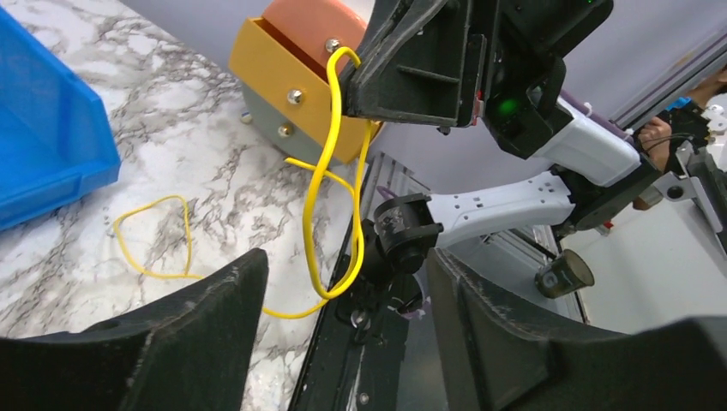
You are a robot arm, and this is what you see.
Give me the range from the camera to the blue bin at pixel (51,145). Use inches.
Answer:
16.0 inches
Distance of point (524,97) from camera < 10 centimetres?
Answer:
Nope
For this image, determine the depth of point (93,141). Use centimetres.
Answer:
37.1 centimetres
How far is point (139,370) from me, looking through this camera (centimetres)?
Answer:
6.2 centimetres
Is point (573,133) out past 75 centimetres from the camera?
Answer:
Nope
